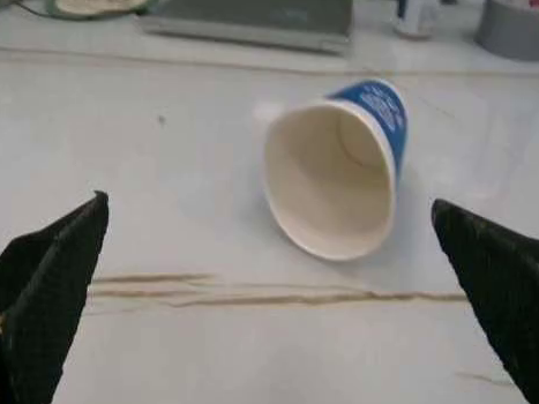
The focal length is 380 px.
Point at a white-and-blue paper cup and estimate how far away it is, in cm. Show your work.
Location: (334, 152)
Edge pixels: (265, 155), (398, 176)
Size in pixels = sqrt((398 - 265)^2 + (176 - 155)^2) = 135 px
Real size ≈ 8.7 cm
Depth = focal length * real size / size in pixels = 380 * 8.7 / 135 = 24.5 cm
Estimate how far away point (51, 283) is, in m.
0.085
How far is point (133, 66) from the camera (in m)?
0.490
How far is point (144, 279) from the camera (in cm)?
25.7
